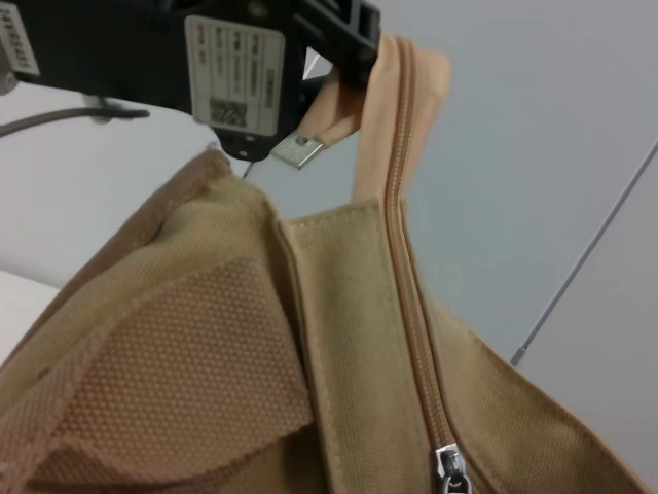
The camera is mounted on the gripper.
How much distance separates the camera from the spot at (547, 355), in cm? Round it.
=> roughly 47 cm
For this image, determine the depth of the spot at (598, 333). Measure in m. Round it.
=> roughly 0.46 m
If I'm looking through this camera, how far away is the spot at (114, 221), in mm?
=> roughly 686 mm
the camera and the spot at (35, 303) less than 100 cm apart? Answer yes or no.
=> yes
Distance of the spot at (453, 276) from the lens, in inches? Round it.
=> roughly 21 in
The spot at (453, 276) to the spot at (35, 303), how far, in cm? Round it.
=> roughly 41 cm
